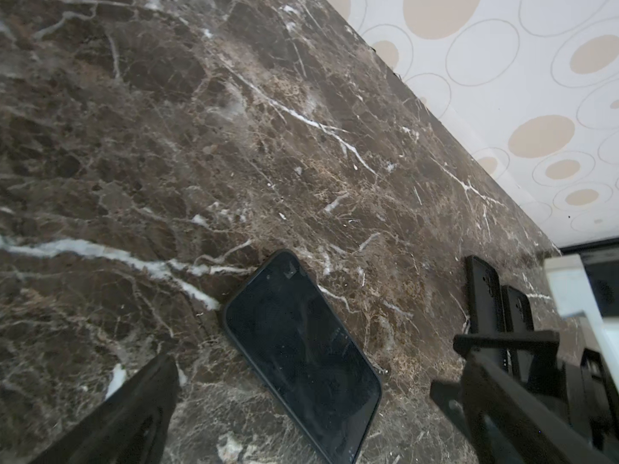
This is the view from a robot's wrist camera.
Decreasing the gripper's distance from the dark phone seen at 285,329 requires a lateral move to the left.
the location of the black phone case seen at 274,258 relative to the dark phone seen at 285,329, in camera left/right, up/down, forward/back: 1 cm to the left, 5 cm up and 1 cm forward
